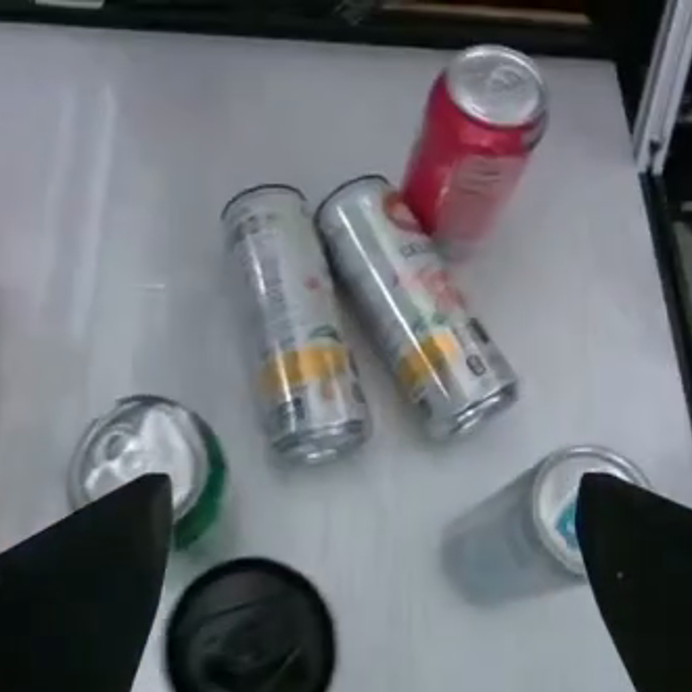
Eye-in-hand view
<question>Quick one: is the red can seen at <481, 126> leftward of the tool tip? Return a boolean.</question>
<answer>false</answer>
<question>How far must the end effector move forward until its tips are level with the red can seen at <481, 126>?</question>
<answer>approx. 273 millimetres</answer>
